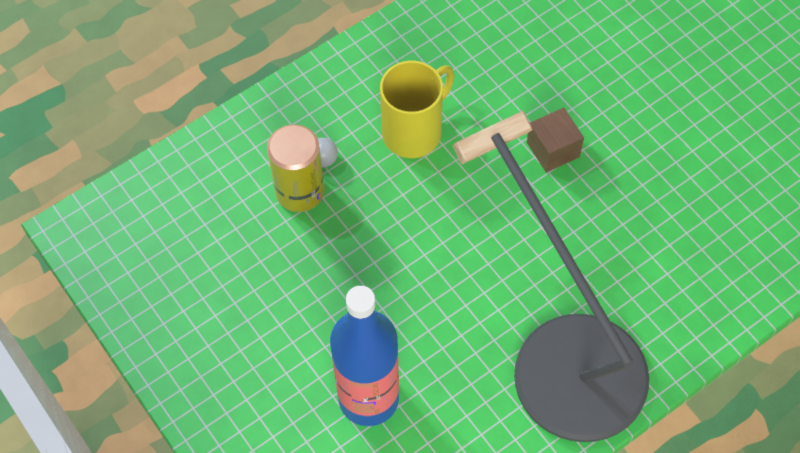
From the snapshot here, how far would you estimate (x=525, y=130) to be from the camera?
159.7cm

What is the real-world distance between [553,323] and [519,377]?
8.6 centimetres

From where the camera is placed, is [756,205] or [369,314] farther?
[756,205]

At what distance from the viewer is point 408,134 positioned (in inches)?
70.80

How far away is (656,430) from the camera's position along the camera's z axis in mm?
2403

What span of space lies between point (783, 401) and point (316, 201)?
1.059m

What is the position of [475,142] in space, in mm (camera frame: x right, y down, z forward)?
(87, -97, 1584)

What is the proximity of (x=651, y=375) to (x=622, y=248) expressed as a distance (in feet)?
0.581

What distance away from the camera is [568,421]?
166.5cm

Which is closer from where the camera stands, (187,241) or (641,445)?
(187,241)

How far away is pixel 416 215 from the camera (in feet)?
5.952

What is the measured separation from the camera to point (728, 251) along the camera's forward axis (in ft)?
5.860

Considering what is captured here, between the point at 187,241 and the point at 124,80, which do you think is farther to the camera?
the point at 124,80

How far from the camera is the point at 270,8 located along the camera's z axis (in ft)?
9.250

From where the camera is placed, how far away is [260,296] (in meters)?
1.763

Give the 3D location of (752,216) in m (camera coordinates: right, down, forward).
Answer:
(0.465, -0.013, 1.809)

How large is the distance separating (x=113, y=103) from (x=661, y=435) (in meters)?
1.236
